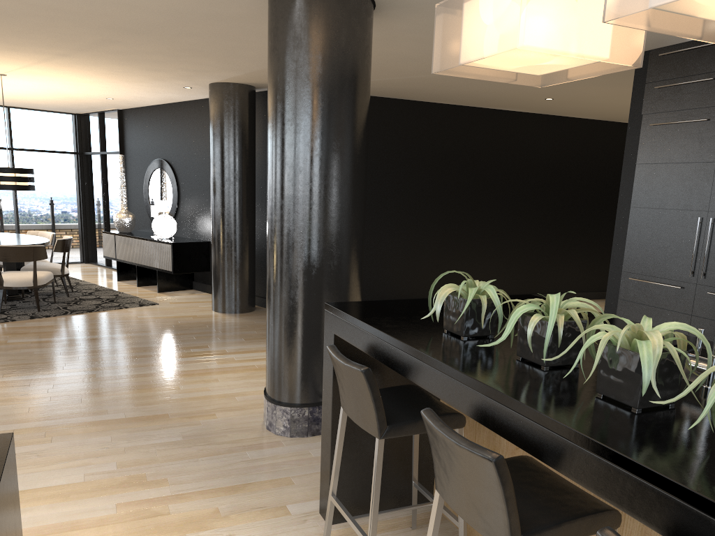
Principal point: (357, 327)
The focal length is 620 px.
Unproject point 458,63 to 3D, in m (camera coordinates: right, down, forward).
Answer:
(0.37, -0.97, 2.28)

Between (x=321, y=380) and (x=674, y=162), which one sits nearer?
(x=321, y=380)

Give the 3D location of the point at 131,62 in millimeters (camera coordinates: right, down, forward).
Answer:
(-2259, -2647, 6164)

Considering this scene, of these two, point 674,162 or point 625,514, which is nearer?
point 625,514

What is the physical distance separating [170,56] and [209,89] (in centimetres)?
150

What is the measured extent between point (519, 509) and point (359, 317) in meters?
1.09

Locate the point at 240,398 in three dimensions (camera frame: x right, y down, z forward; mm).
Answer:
(-887, 545, 4674)

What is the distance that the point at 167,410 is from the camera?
14.4 ft

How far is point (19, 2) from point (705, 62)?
15.7 feet

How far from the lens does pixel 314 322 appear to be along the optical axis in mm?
3860

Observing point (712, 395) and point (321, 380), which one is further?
point (321, 380)

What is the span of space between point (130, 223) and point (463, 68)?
8.40 meters

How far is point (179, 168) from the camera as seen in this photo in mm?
9240

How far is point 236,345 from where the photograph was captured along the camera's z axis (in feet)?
20.4

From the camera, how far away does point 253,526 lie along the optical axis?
9.62 feet

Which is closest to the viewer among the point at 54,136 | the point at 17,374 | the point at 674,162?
the point at 674,162

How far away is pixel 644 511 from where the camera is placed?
4.04 feet

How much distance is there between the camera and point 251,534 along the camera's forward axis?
2.87 metres

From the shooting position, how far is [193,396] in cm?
468

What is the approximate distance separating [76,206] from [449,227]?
7265 mm

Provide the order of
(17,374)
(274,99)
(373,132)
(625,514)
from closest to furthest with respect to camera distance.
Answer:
(625,514)
(274,99)
(17,374)
(373,132)

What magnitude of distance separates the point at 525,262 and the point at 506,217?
772 millimetres

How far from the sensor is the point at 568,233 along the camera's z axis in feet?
30.9
